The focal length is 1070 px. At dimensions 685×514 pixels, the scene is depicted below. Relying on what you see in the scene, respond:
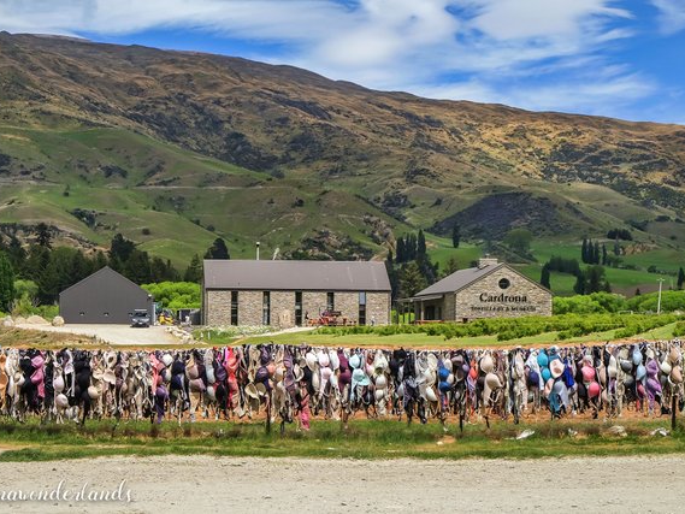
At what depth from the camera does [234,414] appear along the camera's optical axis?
29417mm

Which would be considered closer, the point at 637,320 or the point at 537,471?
the point at 537,471

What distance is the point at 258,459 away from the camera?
79.9 ft

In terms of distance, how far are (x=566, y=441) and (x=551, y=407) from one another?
2582 millimetres

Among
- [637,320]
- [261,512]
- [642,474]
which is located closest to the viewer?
[261,512]

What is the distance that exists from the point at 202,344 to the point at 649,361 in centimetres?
3430

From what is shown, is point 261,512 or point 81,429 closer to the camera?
point 261,512

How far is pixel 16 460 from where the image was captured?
77.4ft

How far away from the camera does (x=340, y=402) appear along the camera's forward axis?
28.9 m

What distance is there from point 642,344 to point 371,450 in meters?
9.97

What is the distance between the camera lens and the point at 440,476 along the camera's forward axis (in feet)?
73.3

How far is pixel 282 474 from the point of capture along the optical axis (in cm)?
2239

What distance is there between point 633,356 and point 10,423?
1704 centimetres

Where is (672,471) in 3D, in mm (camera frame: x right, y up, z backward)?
(6928, -4502, -22560)

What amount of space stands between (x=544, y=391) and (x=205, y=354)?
9335 millimetres

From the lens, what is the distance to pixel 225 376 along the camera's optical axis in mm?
28306

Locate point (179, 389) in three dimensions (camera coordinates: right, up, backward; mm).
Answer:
(-4351, -3546, -28587)

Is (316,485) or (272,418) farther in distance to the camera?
(272,418)

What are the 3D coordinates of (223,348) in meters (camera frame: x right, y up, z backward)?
(-3.27, -2.51, -29.27)

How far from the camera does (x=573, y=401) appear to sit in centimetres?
2957

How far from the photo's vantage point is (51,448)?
25.5 metres

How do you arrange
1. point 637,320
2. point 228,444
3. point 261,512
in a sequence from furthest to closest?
point 637,320
point 228,444
point 261,512

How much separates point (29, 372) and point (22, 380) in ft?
1.04
